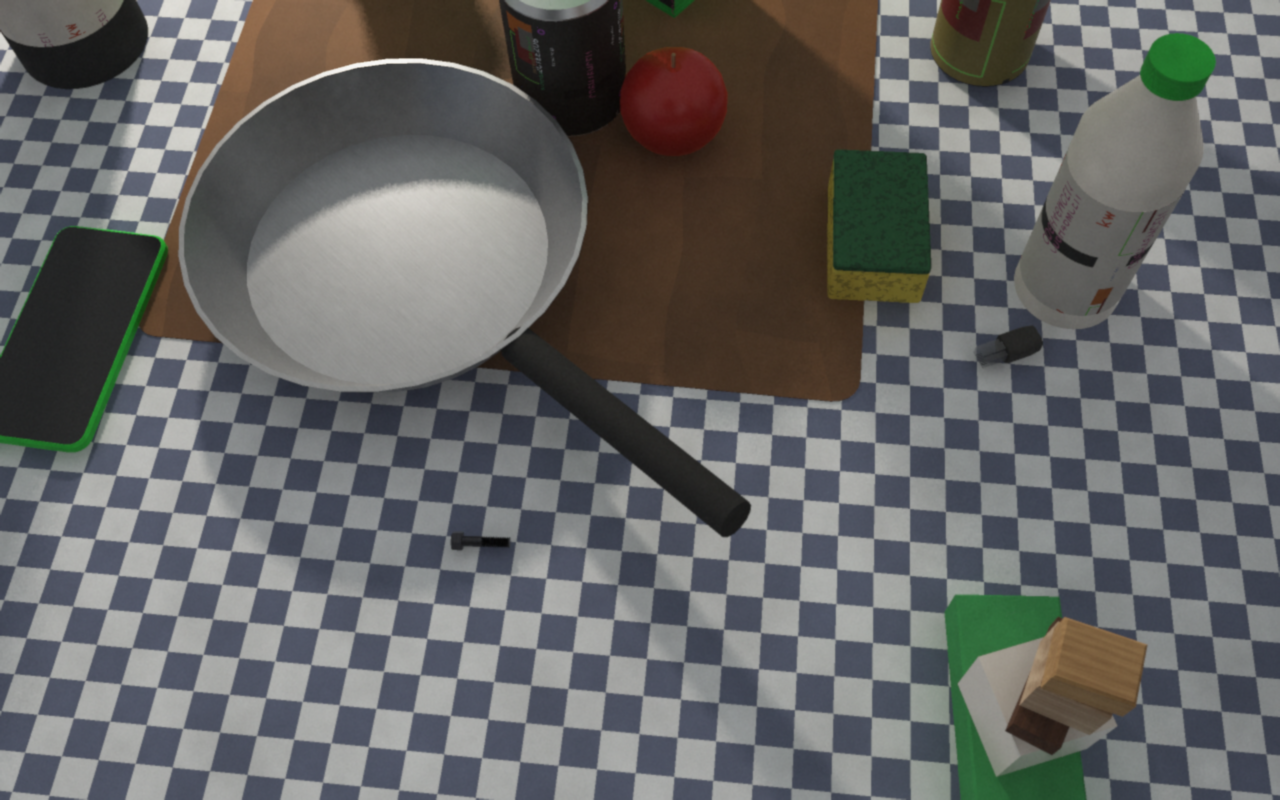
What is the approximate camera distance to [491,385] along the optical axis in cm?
71.7

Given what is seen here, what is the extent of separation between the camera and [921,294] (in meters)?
0.724

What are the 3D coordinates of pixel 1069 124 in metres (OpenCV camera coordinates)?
(0.279, -0.179, 0.796)

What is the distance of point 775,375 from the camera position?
714 millimetres

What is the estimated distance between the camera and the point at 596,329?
2.400 ft

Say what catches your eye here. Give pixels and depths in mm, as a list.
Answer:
- bottle (1116,188): 613 mm
- bolt (477,541): 663 mm

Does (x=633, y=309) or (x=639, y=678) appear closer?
(x=639, y=678)

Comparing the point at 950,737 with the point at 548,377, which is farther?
the point at 548,377

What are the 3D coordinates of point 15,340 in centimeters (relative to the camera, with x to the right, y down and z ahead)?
(-37.1, -3.5, 72.9)

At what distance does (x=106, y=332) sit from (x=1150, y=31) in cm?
70.4

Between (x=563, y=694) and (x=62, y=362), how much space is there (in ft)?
1.175

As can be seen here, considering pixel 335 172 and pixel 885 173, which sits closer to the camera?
pixel 885 173

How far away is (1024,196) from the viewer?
770 mm

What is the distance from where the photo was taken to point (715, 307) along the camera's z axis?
0.737 metres

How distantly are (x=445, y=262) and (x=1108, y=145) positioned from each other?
1.254ft

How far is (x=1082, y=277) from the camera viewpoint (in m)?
0.679

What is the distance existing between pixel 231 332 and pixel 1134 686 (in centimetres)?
50.0

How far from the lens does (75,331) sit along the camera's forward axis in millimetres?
731
